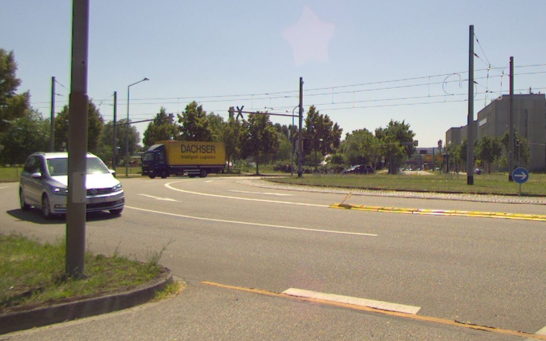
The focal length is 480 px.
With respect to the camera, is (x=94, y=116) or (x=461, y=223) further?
(x=94, y=116)

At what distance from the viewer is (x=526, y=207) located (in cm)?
1287

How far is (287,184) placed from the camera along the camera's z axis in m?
23.4

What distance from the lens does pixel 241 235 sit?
917 cm

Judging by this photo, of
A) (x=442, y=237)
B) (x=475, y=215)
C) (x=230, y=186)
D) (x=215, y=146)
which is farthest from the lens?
(x=215, y=146)

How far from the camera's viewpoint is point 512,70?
3017cm

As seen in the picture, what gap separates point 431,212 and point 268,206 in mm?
4654

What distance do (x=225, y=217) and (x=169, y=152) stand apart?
1577 inches

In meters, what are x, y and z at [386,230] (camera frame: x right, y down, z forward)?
(2.22, 1.11, 9.22)

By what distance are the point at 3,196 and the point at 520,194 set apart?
60.1ft

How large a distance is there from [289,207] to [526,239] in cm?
665

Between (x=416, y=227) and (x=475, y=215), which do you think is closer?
(x=416, y=227)

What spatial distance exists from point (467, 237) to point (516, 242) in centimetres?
87

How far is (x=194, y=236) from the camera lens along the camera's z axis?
9169 mm

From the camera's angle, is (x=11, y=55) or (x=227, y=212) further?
(x=11, y=55)

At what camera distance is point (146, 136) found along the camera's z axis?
68.6 m

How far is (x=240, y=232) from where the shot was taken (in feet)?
30.6

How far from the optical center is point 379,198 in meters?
15.8

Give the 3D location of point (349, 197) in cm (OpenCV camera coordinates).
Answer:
(264, 89, 1628)

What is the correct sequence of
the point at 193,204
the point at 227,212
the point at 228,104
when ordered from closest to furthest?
the point at 227,212
the point at 193,204
the point at 228,104

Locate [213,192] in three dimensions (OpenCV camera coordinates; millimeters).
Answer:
(-2281, 822, 19333)

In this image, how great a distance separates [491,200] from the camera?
15.1 metres

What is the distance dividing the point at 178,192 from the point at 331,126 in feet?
187
